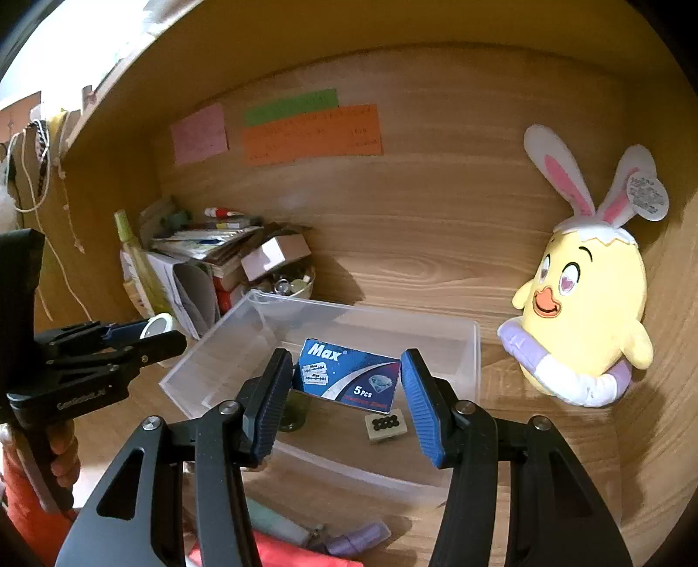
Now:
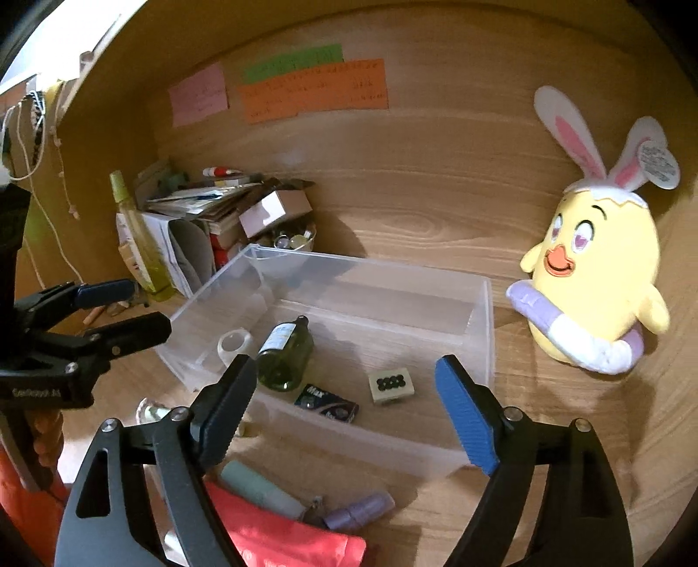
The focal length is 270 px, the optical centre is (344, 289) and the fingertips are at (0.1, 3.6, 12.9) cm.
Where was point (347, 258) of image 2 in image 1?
[344, 306]
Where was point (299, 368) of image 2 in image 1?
[303, 410]
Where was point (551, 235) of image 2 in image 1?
[540, 276]
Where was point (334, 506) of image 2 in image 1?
[335, 534]
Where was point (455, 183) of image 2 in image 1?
[448, 227]
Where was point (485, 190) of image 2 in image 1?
[477, 232]
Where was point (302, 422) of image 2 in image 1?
[305, 458]
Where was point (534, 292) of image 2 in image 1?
[522, 333]
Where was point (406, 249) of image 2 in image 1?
[402, 291]
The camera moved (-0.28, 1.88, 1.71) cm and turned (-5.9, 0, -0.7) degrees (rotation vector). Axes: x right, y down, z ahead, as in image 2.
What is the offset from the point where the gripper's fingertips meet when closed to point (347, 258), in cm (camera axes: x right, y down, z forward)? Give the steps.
Same point in image 1: (344, 306)
Lens distortion: small
Without the rotation = (344, 306) rotated by (5.9, 0, 0.7) degrees = (344, 278)
Shift in y = 278 - 258 = 20 px
Pixels from centre = 278 - 289 = -11 px
Depth = (focal length * move down - pixels from centre * move ahead) / shift = (270 * 1.88 - (-11) * 1.71) / 20 = (507.6 - (-18.81)) / 20 = 526.41 / 20 = 26.3 cm
Right of the camera = (x - centre x) * depth / focal length = (347 - 344) * 26.3 / 270 = 0.3 cm
Down from the camera = (y - centre y) * depth / focal length = (258 - 289) * 26.3 / 270 = -3.0 cm
Offset = (right, down, depth) - fingertips = (0.3, -3.0, 26.3) - (0.1, 3.6, 12.9) = (0.2, -6.6, 13.4) cm
Is that point where the fingertips would close? no
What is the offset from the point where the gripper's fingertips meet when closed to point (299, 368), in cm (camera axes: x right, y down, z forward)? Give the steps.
Same point in image 1: (303, 410)
Lens distortion: too large to triangulate
Depth by eye ~ 20.9 cm
Right of the camera ~ -3.6 cm
Down from the camera ~ 6.4 cm
Offset = (right, down, depth) - fingertips = (-3.6, 6.4, 20.9) - (0.1, 3.6, 12.9) = (-3.7, 2.8, 8.0) cm
Is that point where the fingertips would close? no
